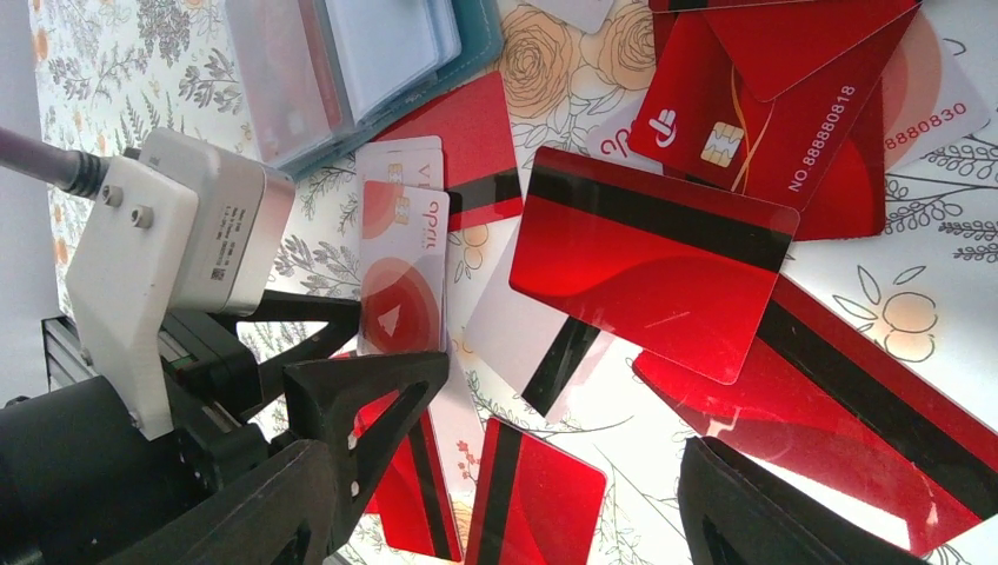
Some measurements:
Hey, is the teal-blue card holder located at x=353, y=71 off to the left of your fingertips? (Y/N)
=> Y
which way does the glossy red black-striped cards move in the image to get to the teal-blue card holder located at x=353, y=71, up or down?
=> up
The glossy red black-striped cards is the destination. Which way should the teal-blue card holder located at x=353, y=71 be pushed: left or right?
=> right
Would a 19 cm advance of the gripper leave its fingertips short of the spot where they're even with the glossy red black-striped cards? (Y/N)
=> N
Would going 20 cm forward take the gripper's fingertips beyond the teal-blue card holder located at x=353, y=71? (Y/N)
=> Y
